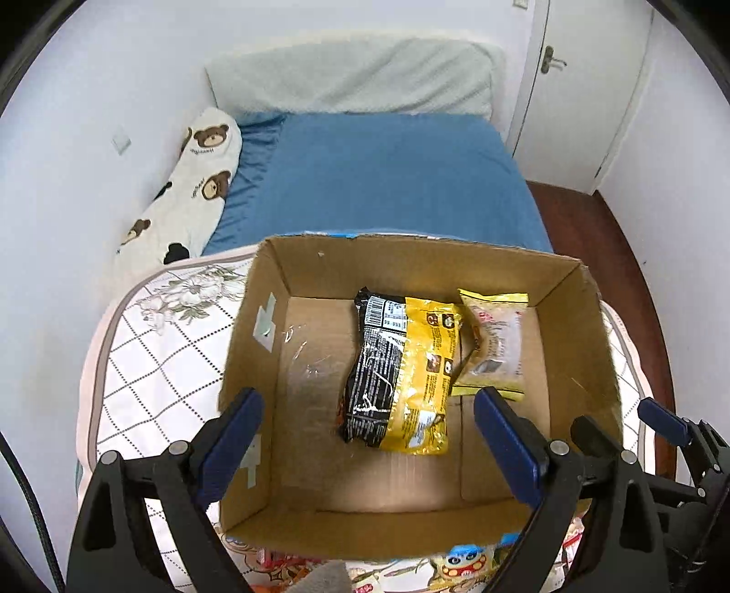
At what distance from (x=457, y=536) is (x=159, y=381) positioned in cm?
35.1

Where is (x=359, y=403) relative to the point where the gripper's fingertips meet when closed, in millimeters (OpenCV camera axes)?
(-8, 52, 115)

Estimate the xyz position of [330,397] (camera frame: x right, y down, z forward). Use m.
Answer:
(-0.038, 0.090, 0.274)

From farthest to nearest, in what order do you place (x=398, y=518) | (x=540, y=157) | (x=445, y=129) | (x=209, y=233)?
(x=540, y=157) → (x=445, y=129) → (x=209, y=233) → (x=398, y=518)

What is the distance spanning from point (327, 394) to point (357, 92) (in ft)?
4.80

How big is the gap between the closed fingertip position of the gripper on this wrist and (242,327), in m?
0.13

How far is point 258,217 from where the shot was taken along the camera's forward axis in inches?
34.93

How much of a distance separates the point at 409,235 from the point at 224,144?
1.20m

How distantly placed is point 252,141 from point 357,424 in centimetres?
137.5

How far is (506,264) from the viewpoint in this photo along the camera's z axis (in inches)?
10.17

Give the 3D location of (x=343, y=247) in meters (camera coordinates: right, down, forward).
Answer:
(-0.022, -0.056, 0.247)

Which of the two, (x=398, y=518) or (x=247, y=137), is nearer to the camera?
(x=398, y=518)

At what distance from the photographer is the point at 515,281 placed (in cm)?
28.1

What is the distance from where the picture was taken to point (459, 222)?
0.82m

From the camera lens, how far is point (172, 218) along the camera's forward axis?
2.656 feet

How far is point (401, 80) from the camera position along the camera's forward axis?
1.05 meters

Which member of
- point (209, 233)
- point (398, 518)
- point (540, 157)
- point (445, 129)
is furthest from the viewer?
point (540, 157)

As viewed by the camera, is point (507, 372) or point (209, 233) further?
point (209, 233)

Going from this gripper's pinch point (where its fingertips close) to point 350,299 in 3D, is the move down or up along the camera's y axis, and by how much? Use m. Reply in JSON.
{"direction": "up", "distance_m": 0.046}

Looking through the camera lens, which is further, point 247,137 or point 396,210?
point 247,137

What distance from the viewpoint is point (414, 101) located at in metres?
1.15

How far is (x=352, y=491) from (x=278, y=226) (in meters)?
0.83

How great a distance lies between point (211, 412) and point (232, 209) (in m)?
0.89

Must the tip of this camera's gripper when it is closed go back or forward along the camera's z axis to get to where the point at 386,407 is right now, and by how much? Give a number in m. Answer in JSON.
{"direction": "forward", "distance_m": 0.113}

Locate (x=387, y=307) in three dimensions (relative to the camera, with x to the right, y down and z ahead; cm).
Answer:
(2.0, -0.2, 28.8)

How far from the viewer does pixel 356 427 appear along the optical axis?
24.1 centimetres

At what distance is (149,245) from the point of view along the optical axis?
734 millimetres
